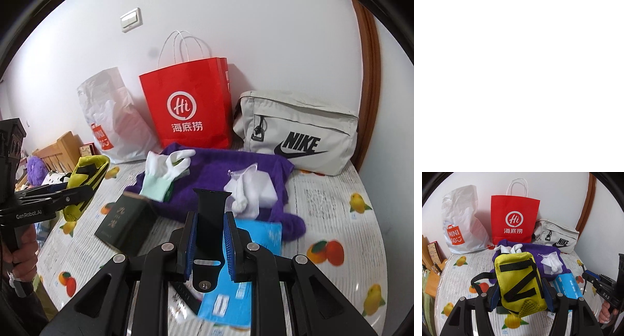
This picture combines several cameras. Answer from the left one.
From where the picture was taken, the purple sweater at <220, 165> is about 42.1 cm away.
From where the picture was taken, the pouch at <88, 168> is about 17.5 cm away.
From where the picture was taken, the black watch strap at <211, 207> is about 12.5 cm away.
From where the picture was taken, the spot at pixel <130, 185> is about 42.1 cm away.
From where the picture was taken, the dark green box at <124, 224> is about 23.9 cm away.
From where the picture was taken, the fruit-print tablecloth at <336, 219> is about 24.3 cm away.
